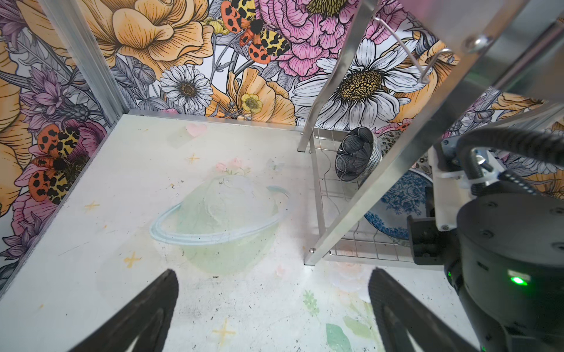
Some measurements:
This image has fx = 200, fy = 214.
fingertip centering move for the dish rack at pixel column 504, row 35: 4.3 inches right; 3.9 inches up
the dish rack at pixel column 504, row 35 forward separation from the fingertips along the gripper's axis: 1.8 inches
